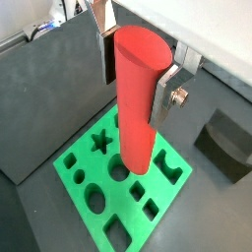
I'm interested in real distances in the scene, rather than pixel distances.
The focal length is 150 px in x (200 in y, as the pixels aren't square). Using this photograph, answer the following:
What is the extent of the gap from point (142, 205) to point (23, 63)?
0.378m

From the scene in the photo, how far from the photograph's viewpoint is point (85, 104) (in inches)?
18.39

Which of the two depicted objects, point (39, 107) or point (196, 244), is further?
point (39, 107)

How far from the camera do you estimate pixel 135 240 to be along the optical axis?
0.961ft

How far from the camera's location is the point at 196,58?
93 millimetres

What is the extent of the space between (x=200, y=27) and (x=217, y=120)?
1.347 feet

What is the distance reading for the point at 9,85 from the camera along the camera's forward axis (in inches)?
14.39

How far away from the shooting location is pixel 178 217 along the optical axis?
356mm

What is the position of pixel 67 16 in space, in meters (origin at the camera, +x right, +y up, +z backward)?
(-0.252, 0.378, -0.694)

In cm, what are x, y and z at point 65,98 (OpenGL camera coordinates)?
(-16.2, 6.0, -43.3)

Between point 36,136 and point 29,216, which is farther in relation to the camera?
point 36,136

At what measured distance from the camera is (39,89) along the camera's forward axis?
399 millimetres

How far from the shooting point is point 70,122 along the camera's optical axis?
1.460ft

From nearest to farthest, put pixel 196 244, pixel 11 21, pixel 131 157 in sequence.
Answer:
pixel 131 157 < pixel 196 244 < pixel 11 21

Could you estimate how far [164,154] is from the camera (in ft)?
1.250

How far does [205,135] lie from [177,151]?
3.05 inches

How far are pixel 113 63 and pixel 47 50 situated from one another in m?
0.323

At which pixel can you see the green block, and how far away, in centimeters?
(87, 169), 35.6 centimeters
